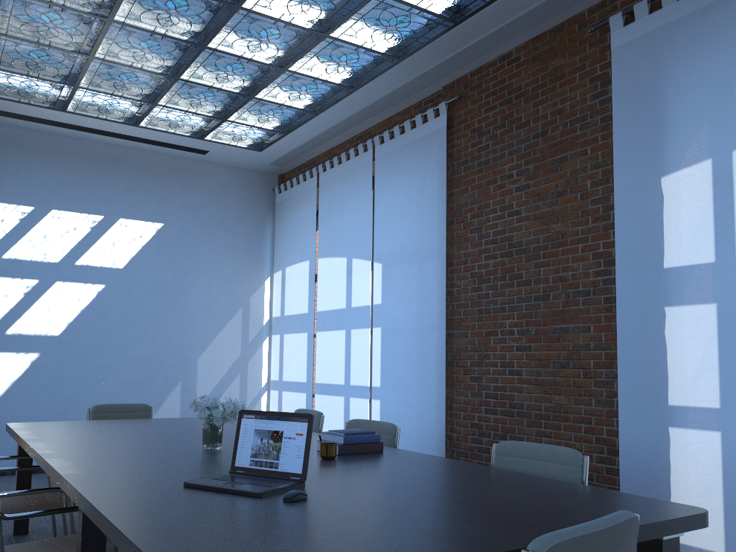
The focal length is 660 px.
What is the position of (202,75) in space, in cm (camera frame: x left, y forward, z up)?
(158, 637, 191)

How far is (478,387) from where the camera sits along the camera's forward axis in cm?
569

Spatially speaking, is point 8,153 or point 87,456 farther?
point 8,153

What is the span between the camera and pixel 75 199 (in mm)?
8043

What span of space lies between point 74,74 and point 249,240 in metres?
3.37

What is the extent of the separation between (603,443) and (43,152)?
695cm

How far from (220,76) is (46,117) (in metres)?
2.46

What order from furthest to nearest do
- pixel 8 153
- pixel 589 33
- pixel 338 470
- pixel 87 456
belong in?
pixel 8 153
pixel 589 33
pixel 87 456
pixel 338 470

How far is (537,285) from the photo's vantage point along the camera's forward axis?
5224mm

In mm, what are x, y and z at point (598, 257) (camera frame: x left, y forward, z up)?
(-1663, 4759, 130)

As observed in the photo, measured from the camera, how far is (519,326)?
5344 mm

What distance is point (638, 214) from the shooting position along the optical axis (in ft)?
14.6

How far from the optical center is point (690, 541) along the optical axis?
3903mm

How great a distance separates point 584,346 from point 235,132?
4941 mm

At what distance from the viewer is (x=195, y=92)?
6770 millimetres

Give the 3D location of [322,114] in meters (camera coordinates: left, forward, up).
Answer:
(0.49, 7.27, 1.75)

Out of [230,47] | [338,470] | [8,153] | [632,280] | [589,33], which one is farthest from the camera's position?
[8,153]

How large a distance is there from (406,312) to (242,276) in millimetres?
3347

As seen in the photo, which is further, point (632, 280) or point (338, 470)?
point (632, 280)

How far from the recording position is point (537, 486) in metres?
2.64

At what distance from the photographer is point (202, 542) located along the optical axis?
173cm

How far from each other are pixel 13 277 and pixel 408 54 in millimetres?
5133

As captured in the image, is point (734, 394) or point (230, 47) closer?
point (734, 394)
